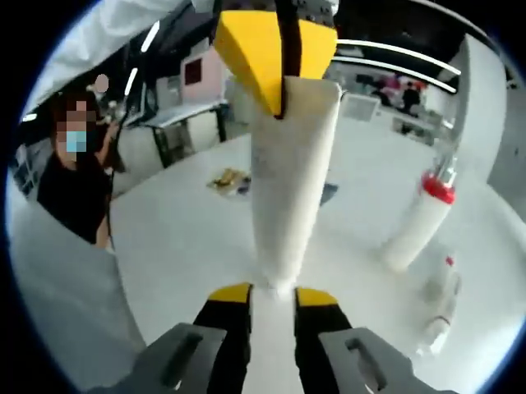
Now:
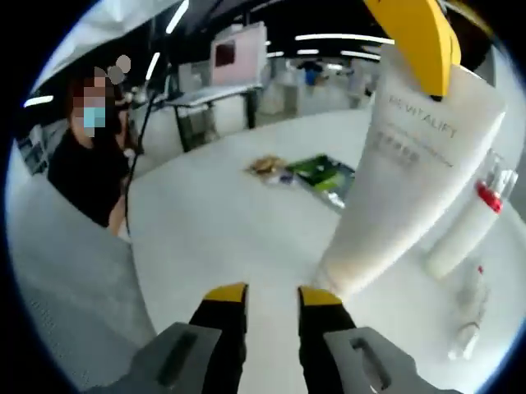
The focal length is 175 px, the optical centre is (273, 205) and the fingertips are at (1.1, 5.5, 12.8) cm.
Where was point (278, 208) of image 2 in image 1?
[238, 217]
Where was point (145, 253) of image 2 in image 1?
[128, 264]
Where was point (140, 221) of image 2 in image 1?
[123, 236]
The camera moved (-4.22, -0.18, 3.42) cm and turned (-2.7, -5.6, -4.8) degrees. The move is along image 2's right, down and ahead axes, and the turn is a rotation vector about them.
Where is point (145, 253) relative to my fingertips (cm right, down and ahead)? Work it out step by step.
In image 1: (128, 264)
Lens distortion: too large to triangulate
Depth by eye ≈ 18.3 cm
Right of the camera ≈ -17.2 cm
Down from the camera ≈ 6.5 cm
Offset = (right, down, depth) - fingertips = (-17.2, 6.5, 18.3) - (1.1, 5.5, 12.8) = (-18.3, 1.0, 5.5) cm
Between the fingers? no
